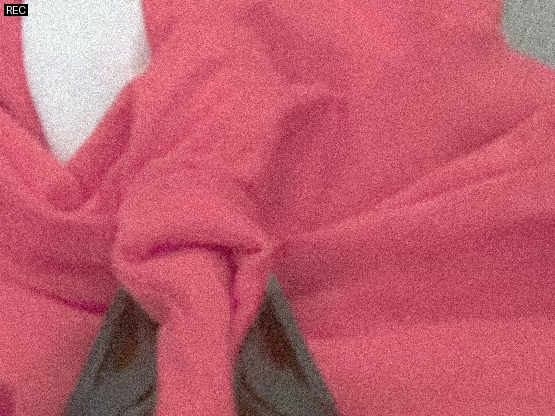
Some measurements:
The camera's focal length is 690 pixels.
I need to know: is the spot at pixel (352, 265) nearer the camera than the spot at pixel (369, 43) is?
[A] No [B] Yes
B
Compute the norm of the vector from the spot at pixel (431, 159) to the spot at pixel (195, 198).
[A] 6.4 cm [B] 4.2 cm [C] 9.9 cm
B
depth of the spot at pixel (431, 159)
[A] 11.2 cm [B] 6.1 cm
A
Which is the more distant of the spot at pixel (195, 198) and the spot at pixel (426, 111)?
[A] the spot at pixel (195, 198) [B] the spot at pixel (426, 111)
B
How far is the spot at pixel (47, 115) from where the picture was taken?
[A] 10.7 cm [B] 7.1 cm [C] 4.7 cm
A
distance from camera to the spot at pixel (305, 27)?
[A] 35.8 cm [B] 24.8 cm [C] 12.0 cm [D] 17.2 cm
C
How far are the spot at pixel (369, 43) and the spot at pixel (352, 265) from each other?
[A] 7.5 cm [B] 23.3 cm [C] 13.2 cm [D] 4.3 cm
D
